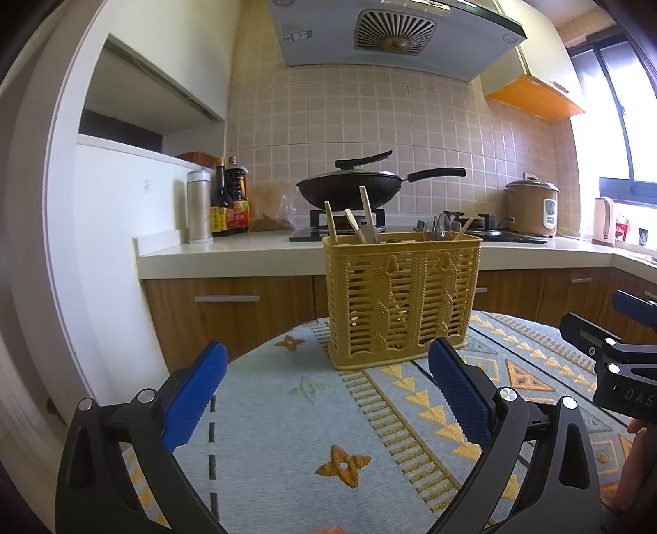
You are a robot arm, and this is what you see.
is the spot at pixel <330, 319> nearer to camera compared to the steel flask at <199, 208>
Yes.

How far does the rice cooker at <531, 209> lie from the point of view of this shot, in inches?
30.5 inches.

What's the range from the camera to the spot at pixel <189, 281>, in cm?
45.6 centimeters.

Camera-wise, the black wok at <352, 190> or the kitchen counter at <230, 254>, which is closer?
The kitchen counter.

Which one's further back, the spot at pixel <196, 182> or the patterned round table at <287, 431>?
The spot at pixel <196, 182>.

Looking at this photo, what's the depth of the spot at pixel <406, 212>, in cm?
100.1 centimeters.

